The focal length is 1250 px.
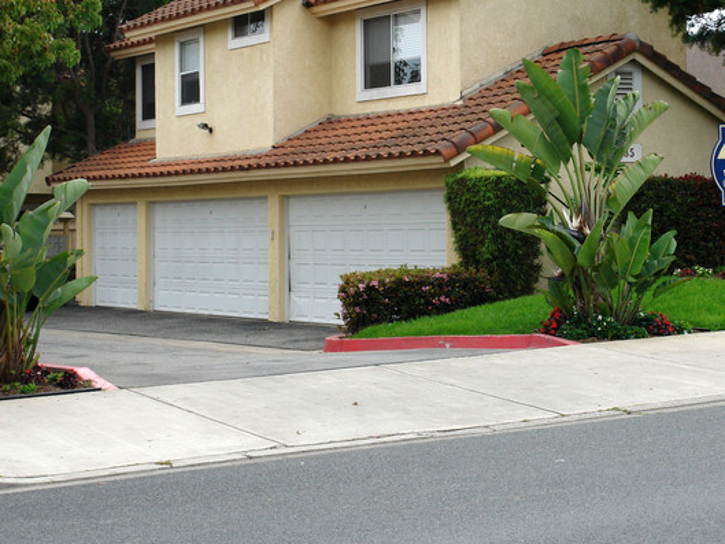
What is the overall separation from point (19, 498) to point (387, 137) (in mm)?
13046

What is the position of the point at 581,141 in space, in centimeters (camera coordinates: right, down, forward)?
(257, -153, 1450)

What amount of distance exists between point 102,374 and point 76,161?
1919cm

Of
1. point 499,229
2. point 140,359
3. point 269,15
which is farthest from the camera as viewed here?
point 269,15

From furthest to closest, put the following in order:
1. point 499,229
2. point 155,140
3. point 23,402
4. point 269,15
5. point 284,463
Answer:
point 155,140 > point 269,15 > point 499,229 > point 23,402 > point 284,463

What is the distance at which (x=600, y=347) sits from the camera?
1365 centimetres

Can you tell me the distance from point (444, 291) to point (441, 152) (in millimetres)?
2059

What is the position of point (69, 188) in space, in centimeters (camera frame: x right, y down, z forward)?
(-263, -76, 1144)

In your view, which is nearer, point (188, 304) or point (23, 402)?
point (23, 402)

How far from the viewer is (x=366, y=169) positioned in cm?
1981

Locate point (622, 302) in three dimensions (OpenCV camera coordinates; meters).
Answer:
(3.06, 0.36, 14.56)

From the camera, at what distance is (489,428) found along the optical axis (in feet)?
31.6

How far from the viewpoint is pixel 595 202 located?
15052 millimetres

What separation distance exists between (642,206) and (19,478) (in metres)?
13.2

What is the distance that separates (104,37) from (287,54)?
9.86 metres

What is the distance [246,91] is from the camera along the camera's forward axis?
2295cm

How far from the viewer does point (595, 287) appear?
14649 mm

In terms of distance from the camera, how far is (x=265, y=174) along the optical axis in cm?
2154

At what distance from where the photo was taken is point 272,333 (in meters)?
20.0

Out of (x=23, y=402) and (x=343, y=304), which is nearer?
(x=23, y=402)

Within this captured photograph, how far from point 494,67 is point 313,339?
5764 millimetres

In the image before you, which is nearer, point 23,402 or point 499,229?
point 23,402

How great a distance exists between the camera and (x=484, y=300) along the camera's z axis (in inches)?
708
